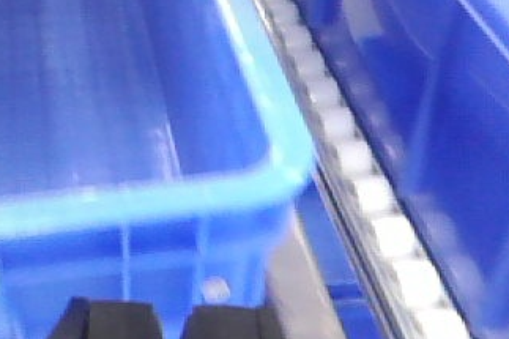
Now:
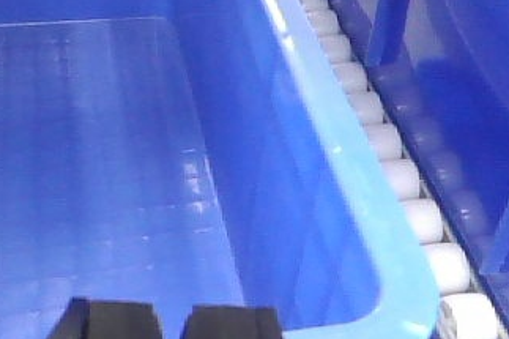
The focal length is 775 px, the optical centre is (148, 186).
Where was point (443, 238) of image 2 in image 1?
[372, 171]
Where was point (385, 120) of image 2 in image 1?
[326, 74]
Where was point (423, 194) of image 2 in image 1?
[356, 135]
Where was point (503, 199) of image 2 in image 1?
[415, 129]
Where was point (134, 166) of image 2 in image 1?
[100, 113]
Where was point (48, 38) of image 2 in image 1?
[22, 4]
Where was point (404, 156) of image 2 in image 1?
[341, 104]
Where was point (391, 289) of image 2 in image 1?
[277, 147]
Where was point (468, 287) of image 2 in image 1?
[391, 211]
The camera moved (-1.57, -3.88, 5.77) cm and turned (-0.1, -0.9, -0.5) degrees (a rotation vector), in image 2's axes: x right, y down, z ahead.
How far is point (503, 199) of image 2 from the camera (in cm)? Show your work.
Match in image 1: (415, 129)
Lens distortion: small
Without the rotation = (415, 129) rotated by (0.1, 0.9, 0.5) degrees = (429, 130)
Shift in x = 429 - 503 = -74 px
Pixels from centre = 429 - 148 = 281 px
Depth = (focal length · move right - pixels from centre · move ahead) / shift = (775 · (-1.57) - 281 · 5.77) / (-74) = (-1216.75 - 1621.37) / (-74) = -2838.12 / (-74) = 38.4 cm
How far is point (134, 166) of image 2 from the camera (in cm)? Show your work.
Match in image 1: (100, 113)
Lens distortion: small
Without the rotation = (100, 113) rotated by (0.1, 0.9, 0.5) degrees = (113, 111)
Shift in y = 111 - 166 = -55 px
Pixels from centre = 111 - 186 = -75 px
Depth = (focal length · move down - pixels from centre · move ahead) / shift = (775 · (-3.88) - (-75) · 5.77) / (-55) = (-3007 - (-432.75)) / (-55) = -2574.25 / (-55) = 46.8 cm
